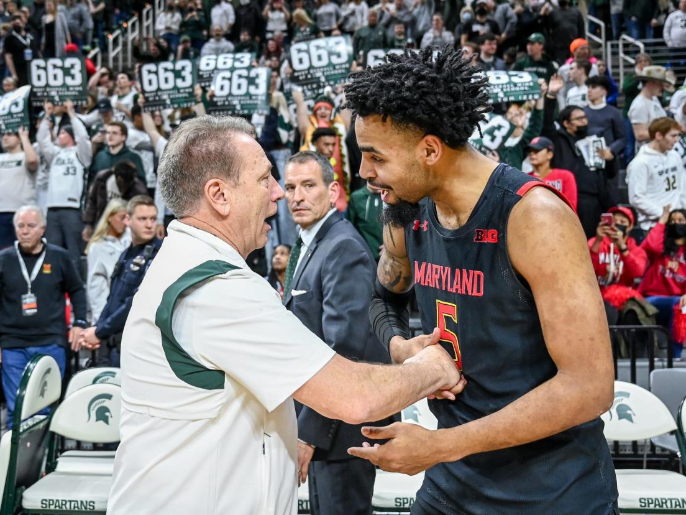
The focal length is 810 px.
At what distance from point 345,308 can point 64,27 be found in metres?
14.0

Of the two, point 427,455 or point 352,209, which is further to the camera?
point 352,209

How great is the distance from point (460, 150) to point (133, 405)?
1.11 m

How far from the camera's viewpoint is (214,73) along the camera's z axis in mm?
9634

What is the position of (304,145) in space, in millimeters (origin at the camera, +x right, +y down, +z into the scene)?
(-407, -1169, 8504)

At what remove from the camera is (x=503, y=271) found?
2.08m

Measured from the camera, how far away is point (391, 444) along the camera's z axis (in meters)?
2.03

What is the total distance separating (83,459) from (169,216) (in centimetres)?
480

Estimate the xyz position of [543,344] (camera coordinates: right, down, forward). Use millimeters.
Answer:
(519, 226, 2107)

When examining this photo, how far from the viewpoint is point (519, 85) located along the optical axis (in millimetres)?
8472

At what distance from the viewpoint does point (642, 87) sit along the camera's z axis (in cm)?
1052

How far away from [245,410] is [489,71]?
7.75m

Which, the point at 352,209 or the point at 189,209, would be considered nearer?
the point at 189,209

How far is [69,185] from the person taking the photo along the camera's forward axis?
9235mm

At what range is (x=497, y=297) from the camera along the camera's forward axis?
2.11 metres

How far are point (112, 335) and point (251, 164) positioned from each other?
14.7 ft

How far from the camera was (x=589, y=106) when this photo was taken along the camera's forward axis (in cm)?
945

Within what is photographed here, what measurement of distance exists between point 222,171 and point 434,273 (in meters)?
0.66

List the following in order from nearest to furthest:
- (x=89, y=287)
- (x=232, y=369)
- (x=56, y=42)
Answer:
(x=232, y=369) → (x=89, y=287) → (x=56, y=42)

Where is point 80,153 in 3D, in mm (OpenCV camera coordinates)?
(-3104, -1223, 9571)

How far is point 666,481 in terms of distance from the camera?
441cm

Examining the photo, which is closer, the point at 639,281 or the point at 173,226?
the point at 173,226

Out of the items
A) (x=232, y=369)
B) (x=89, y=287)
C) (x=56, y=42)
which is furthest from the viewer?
(x=56, y=42)
